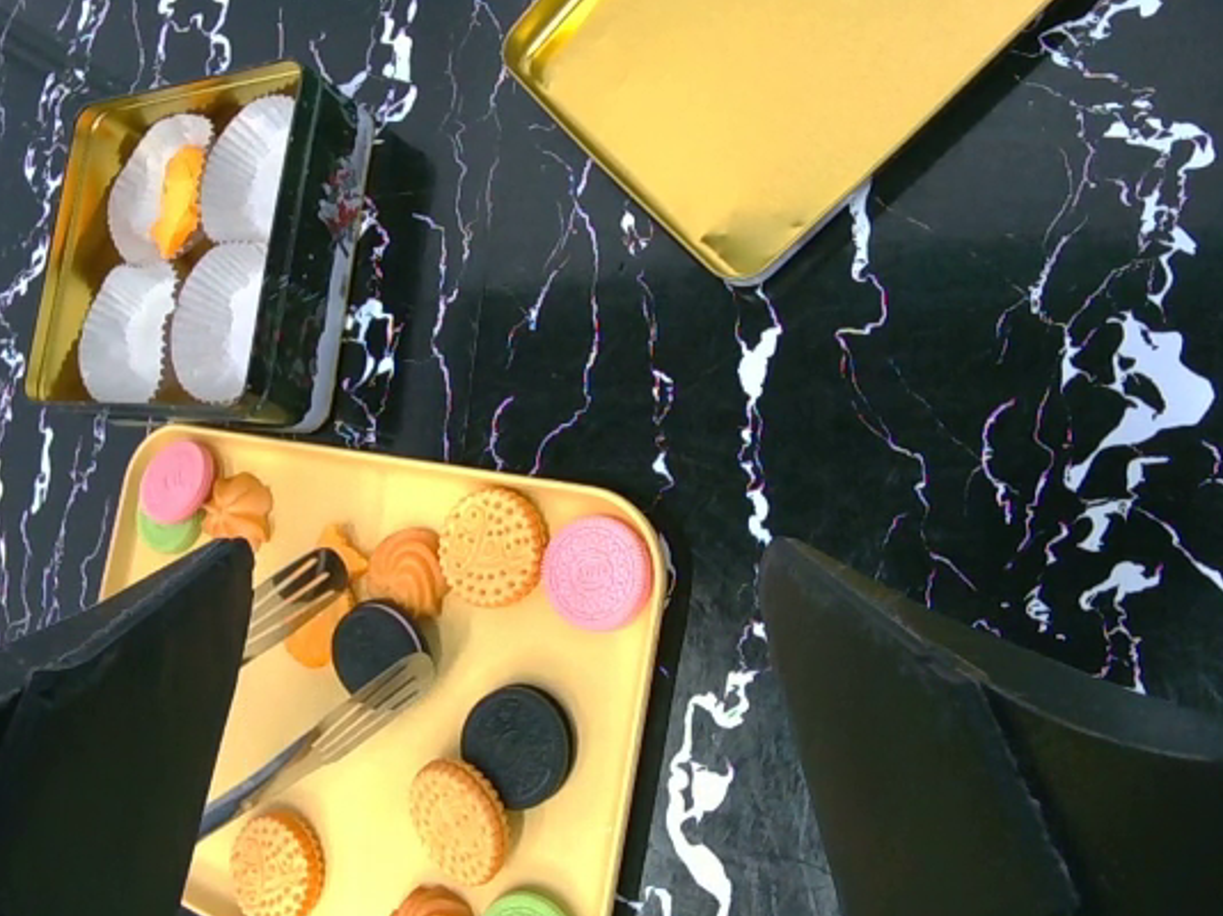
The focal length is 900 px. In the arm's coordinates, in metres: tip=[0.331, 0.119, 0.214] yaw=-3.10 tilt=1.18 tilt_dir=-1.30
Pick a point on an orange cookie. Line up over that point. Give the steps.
Orange cookie: at (454, 809)
Where the gripper would land: (783, 615)
Gap right in the picture ≈ -0.124 m
Gap up in the picture ≈ -0.070 m
Picture right, in the arm's axes = (cos(yaw), sin(yaw)) = (cos(-3.10), sin(-3.10)) = (-0.999, -0.042)
Picture up, in the arm's axes = (-sin(yaw), cos(yaw)) = (0.042, -0.999)
Move = gap right × picture right + gap up × picture up = -0.124 × (-0.999, -0.042) + (-0.070) × (0.042, -0.999) = (0.121, 0.075) m
New position = tip + move = (0.331, 0.119) + (0.121, 0.075) = (0.452, 0.194) m
Distance to move = √(0.121² + 0.075²) = 0.142 m
Lined up before moving (within 0.02 m)? 0.142 ≥ 0.02, so no
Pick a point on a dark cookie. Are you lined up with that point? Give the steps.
Dark cookie: at (516, 731)
Where the gripper would land: (783, 615)
Gap right in the picture ≈ -0.101 m
Gap up in the picture ≈ -0.041 m
Picture right, in the arm's axes = (cos(yaw), sin(yaw)) = (cos(-3.10), sin(-3.10)) = (-0.999, -0.042)
Picture up, in the arm's axes = (-sin(yaw), cos(yaw)) = (0.042, -0.999)
Move = gap right × picture right + gap up × picture up = -0.101 × (-0.999, -0.042) + (-0.041) × (0.042, -0.999) = (0.099, 0.045) m
New position = tip + move = (0.331, 0.119) + (0.099, 0.045) = (0.430, 0.164) m
Distance to move = √(0.099² + 0.045²) = 0.109 m
Lined up (within 0.02 m)? 0.109 ≥ 0.02, so no
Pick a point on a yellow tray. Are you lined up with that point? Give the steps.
Yellow tray: at (598, 674)
Where the gripper would land: (783, 615)
Gap right in the picture ≈ -0.071 m
Gap up in the picture ≈ -0.020 m
Picture right, in the arm's axes = (cos(yaw), sin(yaw)) = (cos(-3.10), sin(-3.10)) = (-0.999, -0.042)
Picture up, in the arm's axes = (-sin(yaw), cos(yaw)) = (0.042, -0.999)
Move = gap right × picture right + gap up × picture up = -0.071 × (-0.999, -0.042) + (-0.020) × (0.042, -0.999) = (0.070, 0.023) m
New position = tip + move = (0.331, 0.119) + (0.070, 0.023) = (0.401, 0.142) m
Distance to move = √(0.070² + 0.023²) = 0.074 m
Lined up (within 0.02 m)? 0.074 ≥ 0.02, so no
